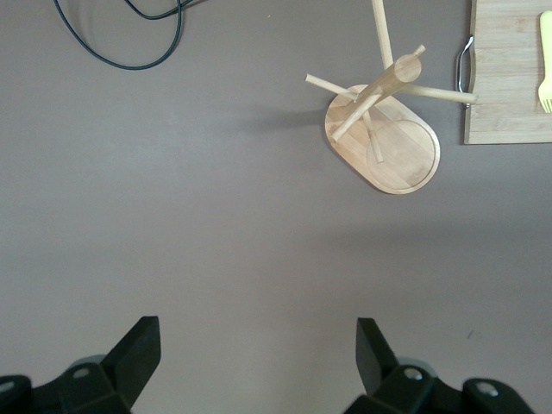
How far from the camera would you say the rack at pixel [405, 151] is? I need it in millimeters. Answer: Approximately 580 millimeters
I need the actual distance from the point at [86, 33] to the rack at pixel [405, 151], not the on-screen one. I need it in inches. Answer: Approximately 23.2 inches
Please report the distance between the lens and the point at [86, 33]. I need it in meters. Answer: Approximately 0.572 meters
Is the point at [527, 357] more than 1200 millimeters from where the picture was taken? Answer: No
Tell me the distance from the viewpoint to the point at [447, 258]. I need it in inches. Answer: Approximately 24.2 inches
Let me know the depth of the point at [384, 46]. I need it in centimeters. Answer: Approximately 31.8 centimeters
